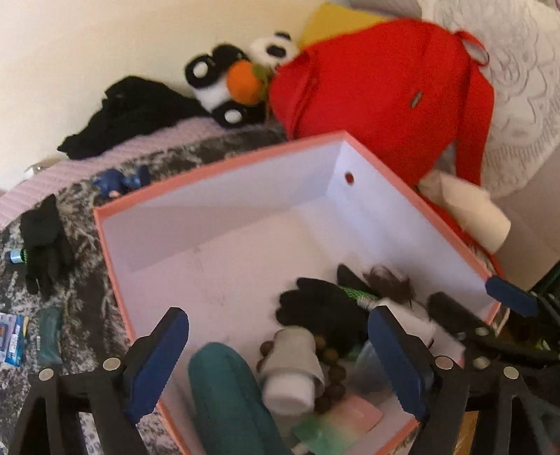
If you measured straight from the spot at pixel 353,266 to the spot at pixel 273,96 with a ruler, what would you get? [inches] ~14.7 inches
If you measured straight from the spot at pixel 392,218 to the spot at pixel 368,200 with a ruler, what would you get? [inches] ~2.1 inches
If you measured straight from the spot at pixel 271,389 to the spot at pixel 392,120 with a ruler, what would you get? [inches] ~18.9 inches
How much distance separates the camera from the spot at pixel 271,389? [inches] ~6.5 inches
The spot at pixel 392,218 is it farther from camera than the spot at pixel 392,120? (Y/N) N
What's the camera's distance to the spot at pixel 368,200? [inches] ~13.2 inches
